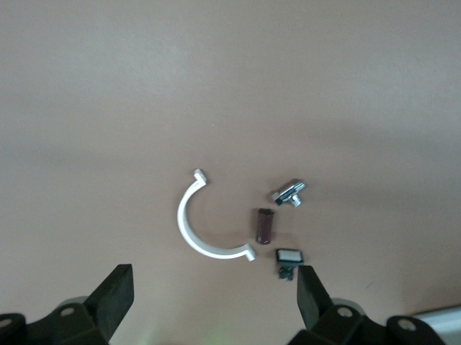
To bring the tool in line with the silver fitting, nudge it right.
Along the camera's viewing axis, the silver fitting is nineteen inches out.
Projected onto the approach axis, the distance from the fingertips to the white arc-shaped clip comes to fourteen inches.
